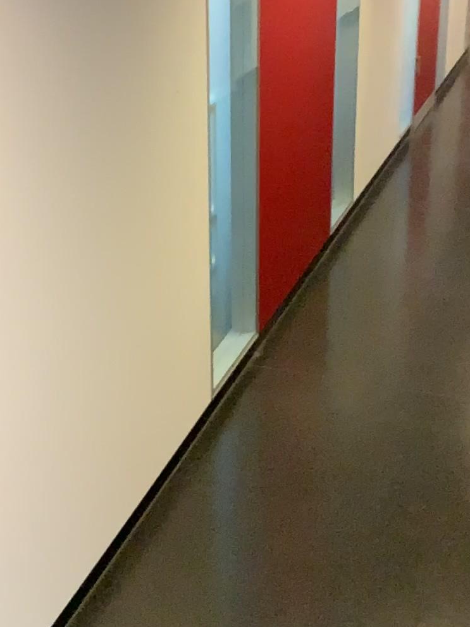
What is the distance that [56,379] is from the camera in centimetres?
203

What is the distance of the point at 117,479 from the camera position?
8.02ft

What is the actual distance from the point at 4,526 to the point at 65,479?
0.70ft

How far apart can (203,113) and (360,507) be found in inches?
46.0

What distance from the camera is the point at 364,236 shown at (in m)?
4.52

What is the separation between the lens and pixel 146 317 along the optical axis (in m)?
2.48

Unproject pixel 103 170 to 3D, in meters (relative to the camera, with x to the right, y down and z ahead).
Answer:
(-0.28, -0.30, 2.11)

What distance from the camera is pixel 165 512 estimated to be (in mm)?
2667

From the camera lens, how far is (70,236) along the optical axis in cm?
201

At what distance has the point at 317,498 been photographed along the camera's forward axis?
270 cm

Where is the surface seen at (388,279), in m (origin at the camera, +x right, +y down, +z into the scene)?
(0.61, -0.14, 4.07)

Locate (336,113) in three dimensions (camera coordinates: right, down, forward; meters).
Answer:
(0.42, -0.83, 4.16)

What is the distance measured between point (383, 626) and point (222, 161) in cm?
143

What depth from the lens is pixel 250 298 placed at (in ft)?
11.2

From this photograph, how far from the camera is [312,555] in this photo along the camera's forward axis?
8.16 feet
